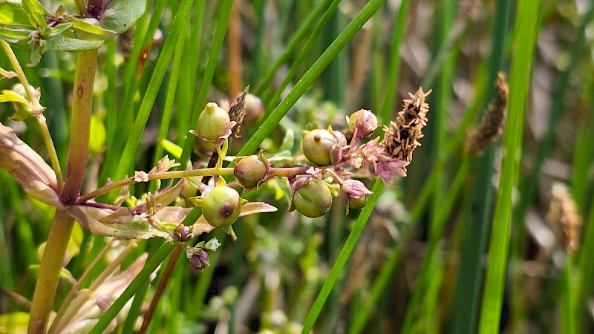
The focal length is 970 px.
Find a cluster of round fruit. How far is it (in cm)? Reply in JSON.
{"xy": [299, 178], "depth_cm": 12.7}
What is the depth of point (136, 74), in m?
0.163
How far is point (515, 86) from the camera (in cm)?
14.7
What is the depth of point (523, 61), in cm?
14.6
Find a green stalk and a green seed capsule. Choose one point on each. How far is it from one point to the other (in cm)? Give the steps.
Green stalk: pixel (79, 124), depth ≈ 13.6 cm
Green seed capsule: pixel (221, 206), depth ≈ 12.4 cm
Offset across the image ≈ 2.4 cm
Depth offset = 13.6 − 12.4 = 1.2 cm
Total distance = √(offset across the image² + depth offset²) = √(2.4² + 1.2²) = 2.7 cm
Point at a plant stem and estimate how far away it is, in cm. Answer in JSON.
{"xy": [156, 177], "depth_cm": 12.9}
